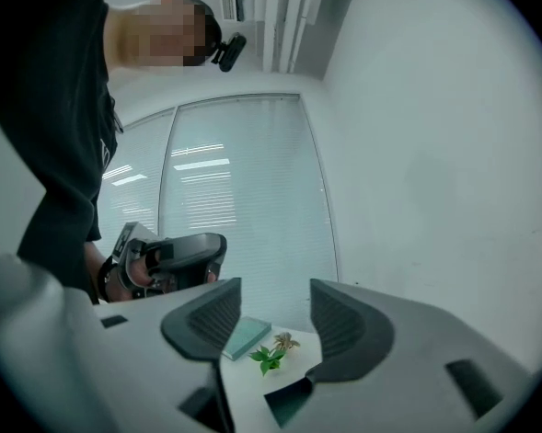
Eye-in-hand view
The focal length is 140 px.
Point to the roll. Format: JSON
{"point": null}
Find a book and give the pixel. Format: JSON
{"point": [247, 337]}
